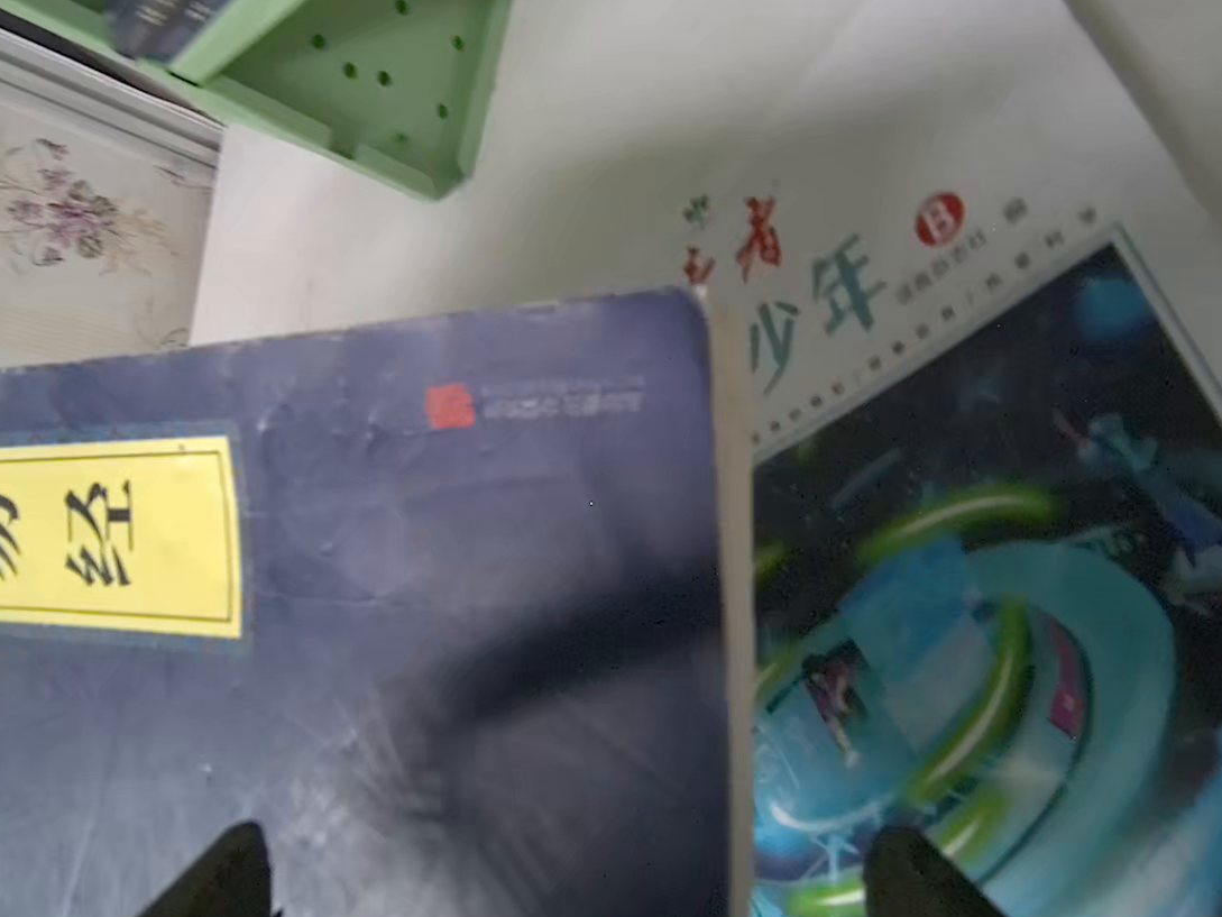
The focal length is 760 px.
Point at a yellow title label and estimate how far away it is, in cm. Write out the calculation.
Location: (49, 534)
Edge pixels: (41, 446), (51, 624)
Apparent size = √((51 − 41)² + (624 − 446)²) = 178 px
Physical size ≈ 2.9 cm
Depth = focal length × physical size / apparent size = 760 × 2.9 / 178 = 12.4 cm
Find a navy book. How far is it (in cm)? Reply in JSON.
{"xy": [341, 590], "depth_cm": 10.7}
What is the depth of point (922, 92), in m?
0.170
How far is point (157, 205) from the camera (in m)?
0.767
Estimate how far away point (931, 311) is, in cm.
16.1
